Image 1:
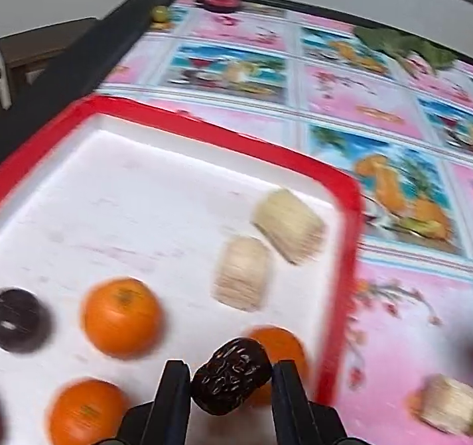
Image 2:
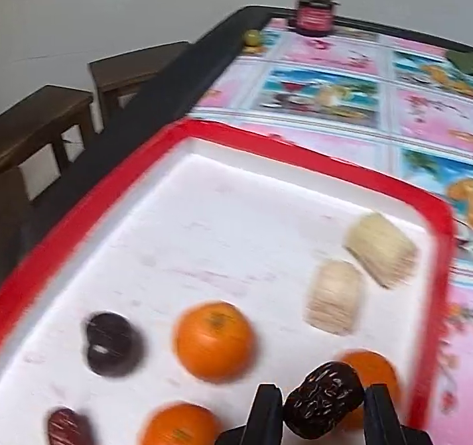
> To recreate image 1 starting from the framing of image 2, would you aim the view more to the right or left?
right
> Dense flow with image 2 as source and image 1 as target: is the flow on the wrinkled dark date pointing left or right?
left
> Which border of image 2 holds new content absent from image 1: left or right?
left
